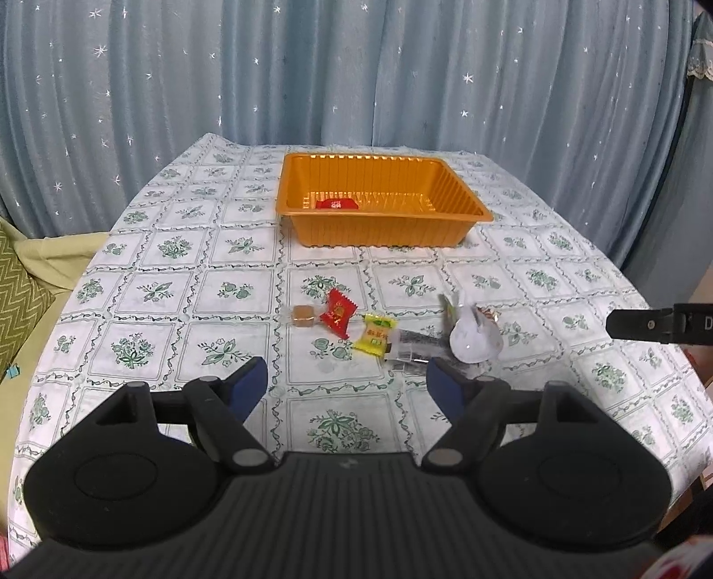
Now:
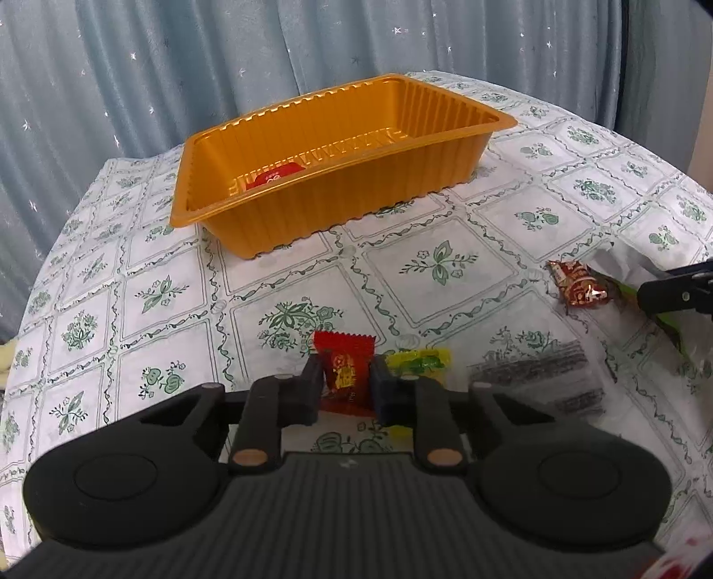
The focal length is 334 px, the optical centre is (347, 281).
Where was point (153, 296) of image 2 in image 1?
[238, 246]
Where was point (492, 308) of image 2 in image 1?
[430, 315]
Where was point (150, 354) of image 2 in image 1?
[230, 276]
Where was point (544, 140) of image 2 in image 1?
[526, 236]
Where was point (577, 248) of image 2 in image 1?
[502, 305]
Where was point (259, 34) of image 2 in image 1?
[357, 83]
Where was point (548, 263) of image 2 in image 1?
[475, 306]
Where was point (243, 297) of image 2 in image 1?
[297, 265]
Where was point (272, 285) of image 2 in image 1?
[316, 265]
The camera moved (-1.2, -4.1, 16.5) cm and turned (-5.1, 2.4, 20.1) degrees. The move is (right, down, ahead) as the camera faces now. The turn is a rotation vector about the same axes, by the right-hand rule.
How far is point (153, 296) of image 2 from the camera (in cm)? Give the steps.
In image 1: (238, 246)
Lens distortion: too large to triangulate
Depth by eye ~ 24.5 cm
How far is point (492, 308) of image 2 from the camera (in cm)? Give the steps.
In image 1: (430, 315)
Lens distortion: too large to triangulate
Depth by eye ~ 18.7 cm
